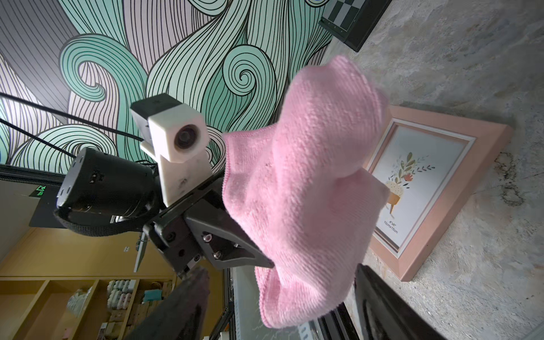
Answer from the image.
[INFO] forward gap from the fingertips along the tool axis to the light-pink cloth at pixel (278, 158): 23 millimetres
[INFO] the light-pink cloth alignment move from the gripper axis: 2 millimetres right and 50 millimetres up
